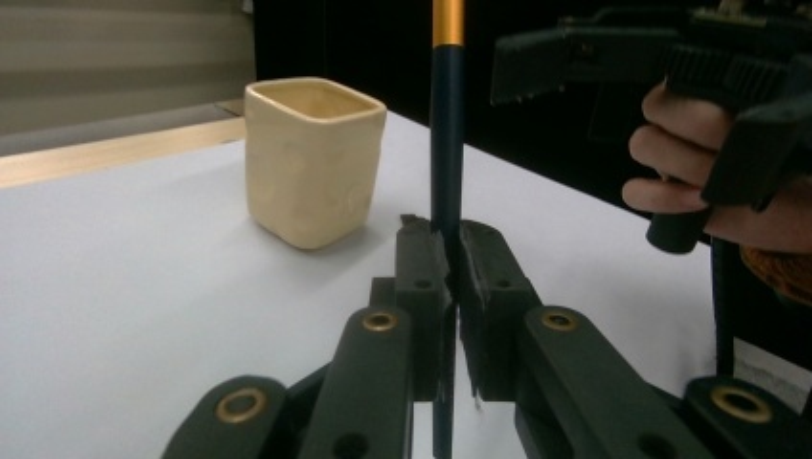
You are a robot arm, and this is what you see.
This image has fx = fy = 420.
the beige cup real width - 9.7 cm
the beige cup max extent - 13.8 cm
